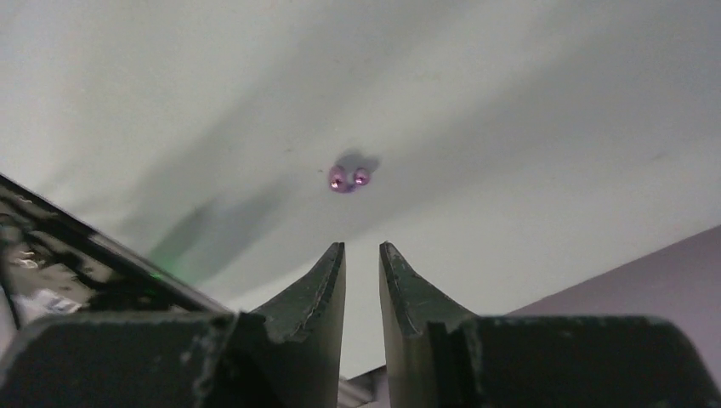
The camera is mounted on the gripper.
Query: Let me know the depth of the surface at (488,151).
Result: 0.252 m
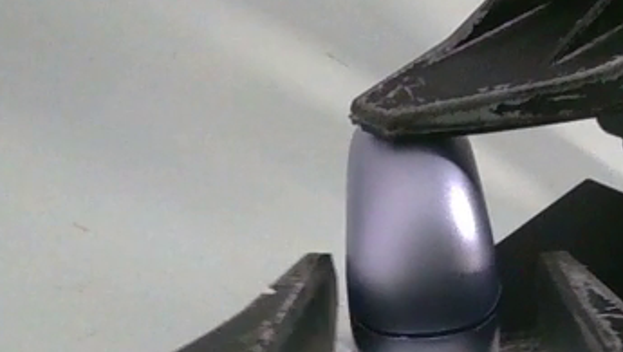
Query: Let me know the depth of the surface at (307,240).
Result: 0.531 m
